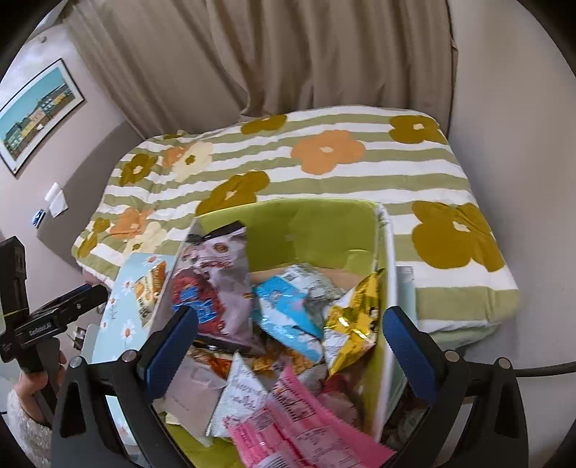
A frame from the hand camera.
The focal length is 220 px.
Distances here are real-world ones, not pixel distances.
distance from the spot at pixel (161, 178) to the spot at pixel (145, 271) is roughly 85.8 cm
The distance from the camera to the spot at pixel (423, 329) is 36.9 cm.
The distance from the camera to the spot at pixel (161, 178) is 107.7 cm.
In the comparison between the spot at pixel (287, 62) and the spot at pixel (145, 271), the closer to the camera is the spot at pixel (145, 271).
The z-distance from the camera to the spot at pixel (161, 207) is 91.7 cm.
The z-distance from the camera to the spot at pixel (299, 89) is 103.4 cm.
